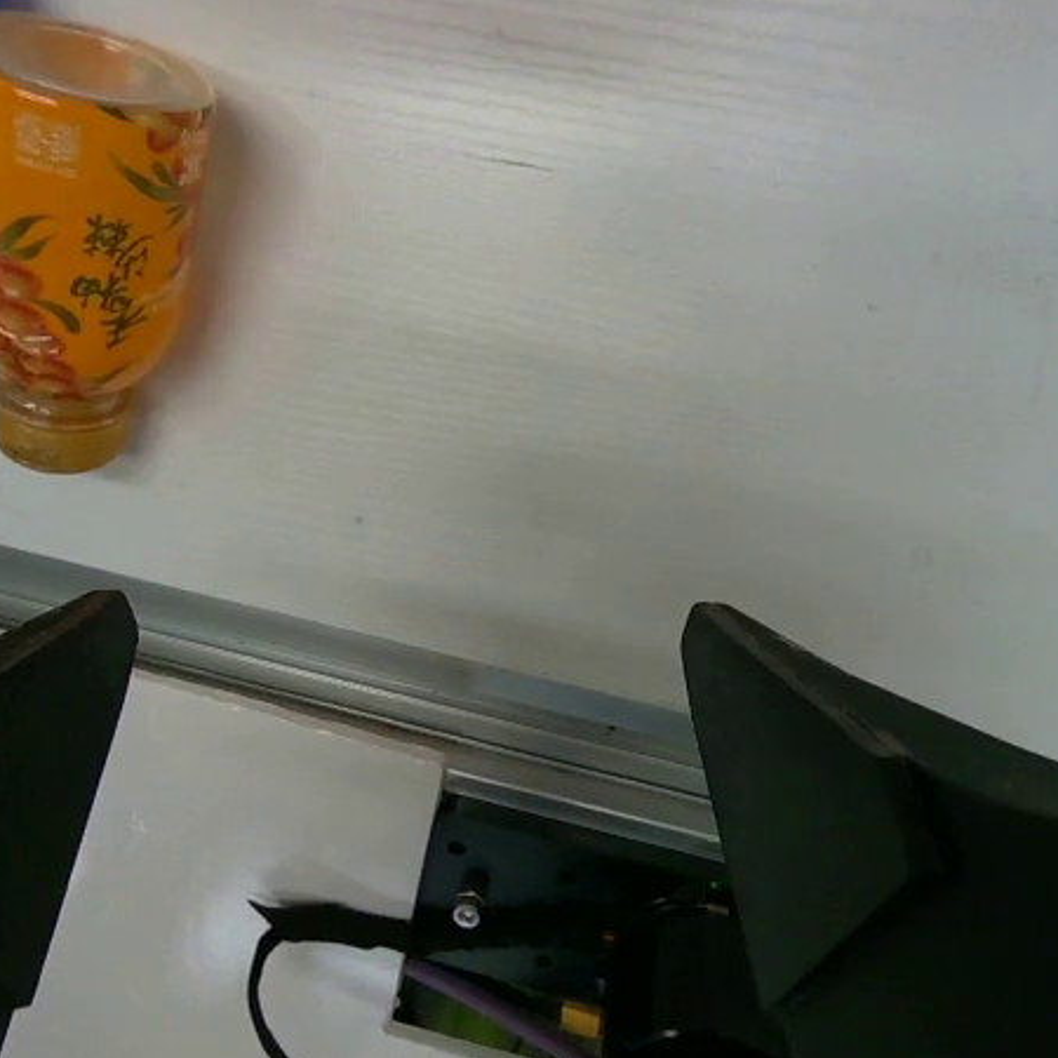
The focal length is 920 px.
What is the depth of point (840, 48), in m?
0.23
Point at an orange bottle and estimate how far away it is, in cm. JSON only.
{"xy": [76, 128], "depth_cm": 20.3}
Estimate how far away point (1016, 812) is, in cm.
6.5
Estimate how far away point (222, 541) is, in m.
0.31
